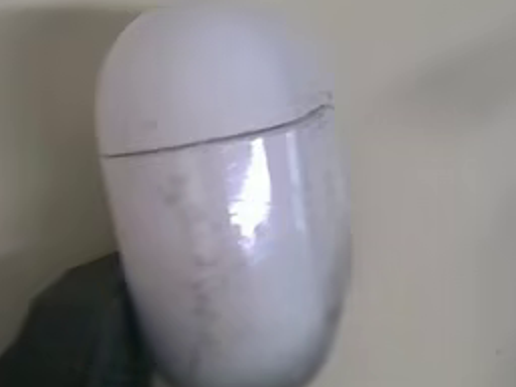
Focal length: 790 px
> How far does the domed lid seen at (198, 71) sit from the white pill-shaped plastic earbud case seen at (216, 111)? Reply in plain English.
Measured in 3D, the distance from the white pill-shaped plastic earbud case seen at (216, 111) to the domed lid seen at (198, 71) is 0.5cm.
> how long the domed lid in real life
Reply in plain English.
The maximum extent of the domed lid is roughly 2.4cm.
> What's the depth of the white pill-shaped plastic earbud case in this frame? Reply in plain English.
The range from the camera to the white pill-shaped plastic earbud case is 7.7cm.
